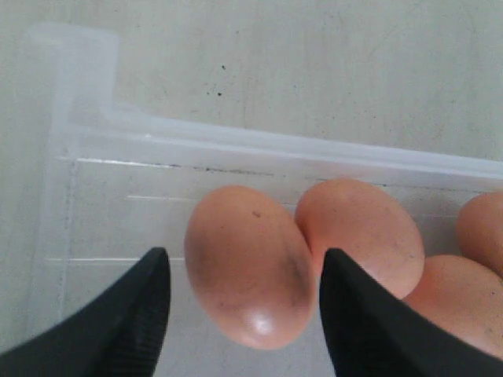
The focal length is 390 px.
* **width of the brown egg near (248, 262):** 0.039 m
